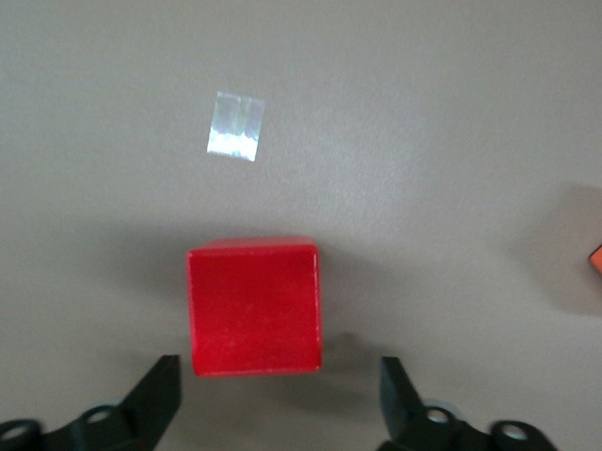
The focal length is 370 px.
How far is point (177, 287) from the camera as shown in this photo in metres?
0.18

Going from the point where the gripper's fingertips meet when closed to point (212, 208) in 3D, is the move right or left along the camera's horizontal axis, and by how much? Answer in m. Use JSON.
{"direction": "left", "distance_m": 0.035}

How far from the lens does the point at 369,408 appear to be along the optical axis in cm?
19.2

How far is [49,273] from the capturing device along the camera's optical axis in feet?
0.59

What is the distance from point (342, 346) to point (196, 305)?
0.294ft

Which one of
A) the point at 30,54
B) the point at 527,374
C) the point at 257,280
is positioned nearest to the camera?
the point at 257,280

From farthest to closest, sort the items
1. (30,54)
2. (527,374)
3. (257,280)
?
(527,374), (30,54), (257,280)

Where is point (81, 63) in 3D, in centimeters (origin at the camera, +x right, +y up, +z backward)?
(-10.6, 8.0, -17.3)

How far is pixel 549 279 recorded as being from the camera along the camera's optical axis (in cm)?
19.2

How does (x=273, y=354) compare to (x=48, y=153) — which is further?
(x=48, y=153)

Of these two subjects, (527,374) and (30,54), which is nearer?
(30,54)

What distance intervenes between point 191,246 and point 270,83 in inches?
3.52

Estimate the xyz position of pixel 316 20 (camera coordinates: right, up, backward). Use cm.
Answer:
(0.6, 10.2, -17.7)

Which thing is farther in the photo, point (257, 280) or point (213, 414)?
point (213, 414)

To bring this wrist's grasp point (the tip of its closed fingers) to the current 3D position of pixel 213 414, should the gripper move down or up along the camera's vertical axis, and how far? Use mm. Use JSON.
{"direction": "down", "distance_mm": 34}

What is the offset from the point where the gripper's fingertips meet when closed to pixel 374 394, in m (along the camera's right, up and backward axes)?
(0.048, -0.025, -0.027)

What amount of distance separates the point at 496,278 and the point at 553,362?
57 mm

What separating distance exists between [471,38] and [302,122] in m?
0.10

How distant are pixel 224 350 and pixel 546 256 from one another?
171 millimetres

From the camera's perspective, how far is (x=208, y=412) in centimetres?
18.8

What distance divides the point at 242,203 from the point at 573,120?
0.18 metres

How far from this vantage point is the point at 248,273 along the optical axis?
130 millimetres

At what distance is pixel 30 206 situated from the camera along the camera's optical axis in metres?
0.18

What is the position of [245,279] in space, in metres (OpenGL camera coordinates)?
(-0.021, -0.018, -0.130)

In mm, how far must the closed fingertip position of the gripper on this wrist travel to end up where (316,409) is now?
45

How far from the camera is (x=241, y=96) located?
6.98 inches

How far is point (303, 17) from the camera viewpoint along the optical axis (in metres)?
0.18
